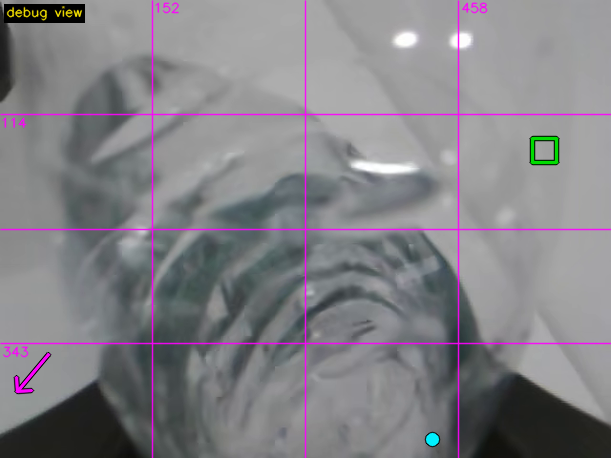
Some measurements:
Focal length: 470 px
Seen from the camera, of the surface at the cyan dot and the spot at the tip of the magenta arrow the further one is the spot at the tip of the magenta arrow.
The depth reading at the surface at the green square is 0.438 m.
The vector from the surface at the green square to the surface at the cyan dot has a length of 0.409 m.
